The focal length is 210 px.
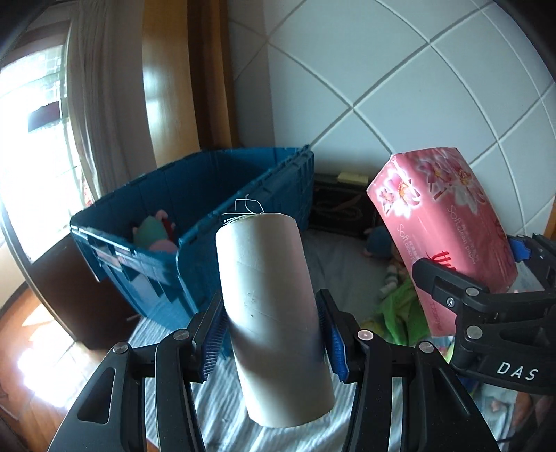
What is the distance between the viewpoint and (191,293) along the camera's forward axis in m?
0.199

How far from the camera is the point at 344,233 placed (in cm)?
70.8

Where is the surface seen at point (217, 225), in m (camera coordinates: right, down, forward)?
(-0.064, -0.014, 0.234)

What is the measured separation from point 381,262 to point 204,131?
2.486 ft

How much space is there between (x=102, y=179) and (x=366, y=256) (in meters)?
1.411

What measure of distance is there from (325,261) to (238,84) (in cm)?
72.5

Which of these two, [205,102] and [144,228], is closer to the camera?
[144,228]

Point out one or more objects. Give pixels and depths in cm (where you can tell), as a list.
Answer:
- green cloth (400,313): 40.1 cm
- curtain (104,104)
- plush toy (153,236): 38.5 cm
- grey cardboard tube (271,306): 8.6 cm
- open blue crate (195,216)

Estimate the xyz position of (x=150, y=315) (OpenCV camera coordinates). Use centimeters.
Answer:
(-29.4, 18.6, 42.6)

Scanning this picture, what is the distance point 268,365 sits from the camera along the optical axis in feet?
0.258

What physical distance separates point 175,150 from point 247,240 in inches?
33.79

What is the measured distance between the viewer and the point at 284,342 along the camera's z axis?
81 mm

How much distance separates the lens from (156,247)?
36.6 centimetres

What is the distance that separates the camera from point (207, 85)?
0.610 metres

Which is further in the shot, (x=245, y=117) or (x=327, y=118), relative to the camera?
(x=245, y=117)

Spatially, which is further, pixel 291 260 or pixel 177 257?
pixel 177 257

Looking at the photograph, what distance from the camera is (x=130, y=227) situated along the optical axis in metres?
0.456

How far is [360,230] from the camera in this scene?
2.204ft
